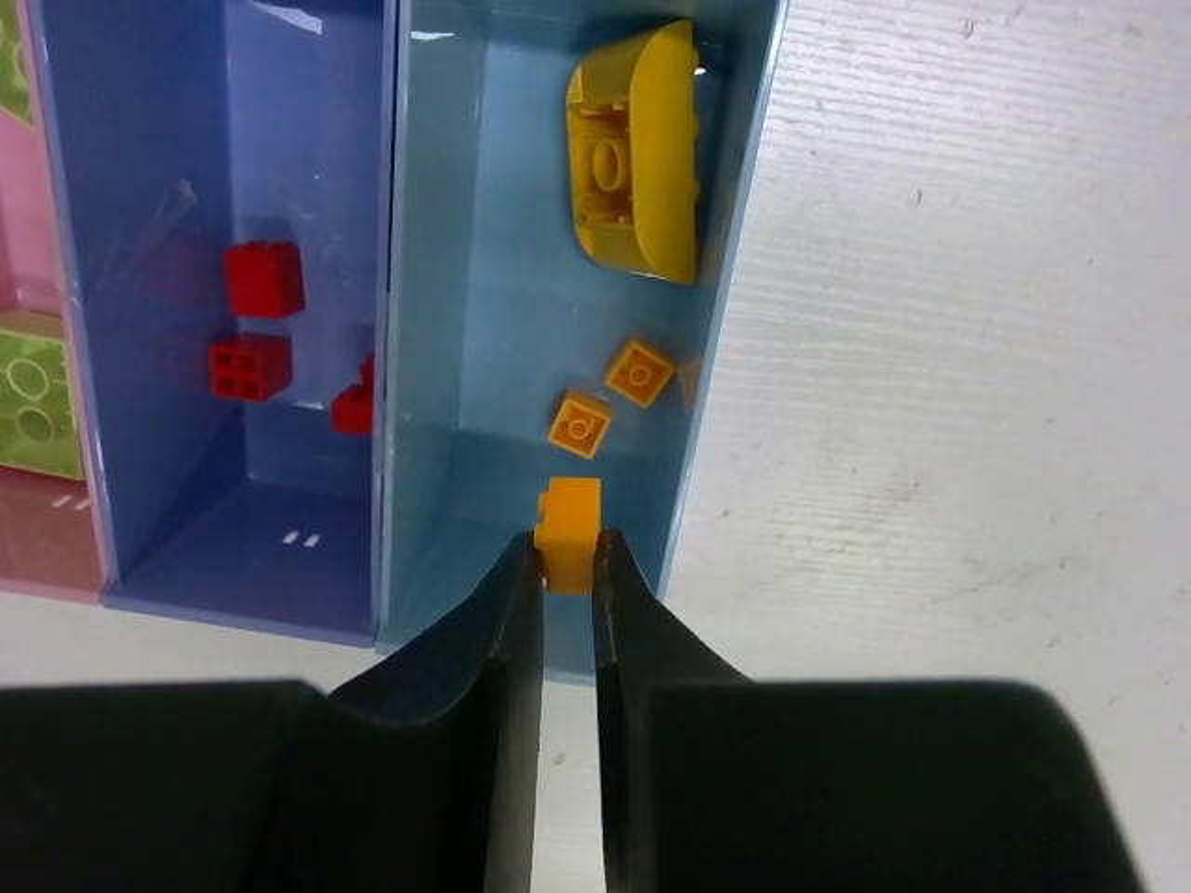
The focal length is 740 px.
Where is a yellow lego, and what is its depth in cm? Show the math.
Position in the image: (629, 92)
Endpoints: (631, 38), (634, 271)
Size in pixels = sqrt((634 - 631)**2 + (271 - 38)**2) = 233 px
Actual size ~ 5.6 cm
Depth = focal length * actual size / size in pixels = 740 * 5.6 / 233 = 17.8 cm
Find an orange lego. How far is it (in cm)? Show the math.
Position in the image: (639, 373)
Endpoints: (618, 358), (662, 389)
Size in pixels = sqrt((662 - 618)**2 + (389 - 358)**2) = 54 px
Actual size ~ 1.7 cm
Depth = focal length * actual size / size in pixels = 740 * 1.7 / 54 = 23.3 cm
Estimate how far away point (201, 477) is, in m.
0.230
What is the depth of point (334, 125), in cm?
21.3
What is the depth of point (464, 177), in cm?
20.3
